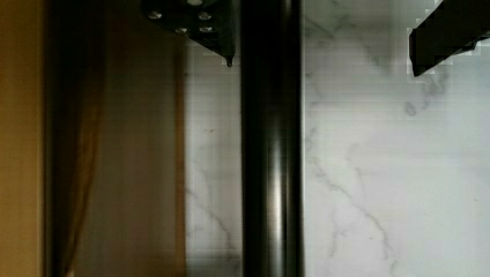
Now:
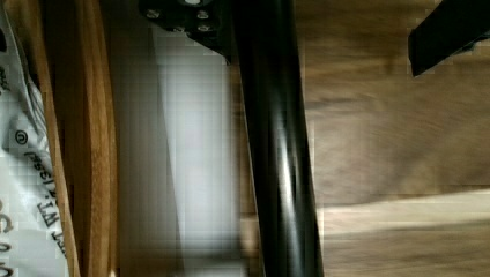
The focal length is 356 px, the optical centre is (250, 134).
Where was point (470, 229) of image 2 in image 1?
out of view
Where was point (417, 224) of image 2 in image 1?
out of view
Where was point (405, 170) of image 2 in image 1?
out of view
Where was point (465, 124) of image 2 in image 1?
out of view
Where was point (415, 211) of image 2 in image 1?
out of view
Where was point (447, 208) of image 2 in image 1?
out of view
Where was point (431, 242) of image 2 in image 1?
out of view
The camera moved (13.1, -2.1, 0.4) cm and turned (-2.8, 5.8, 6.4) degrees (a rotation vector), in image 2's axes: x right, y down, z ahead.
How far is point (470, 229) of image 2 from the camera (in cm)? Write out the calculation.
Match in image 1: out of view, so can't triangulate
Depth by eye ≈ 19.6 cm
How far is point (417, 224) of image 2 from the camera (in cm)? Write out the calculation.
Match in image 1: out of view, so can't triangulate
Depth by eye ≈ 19.4 cm
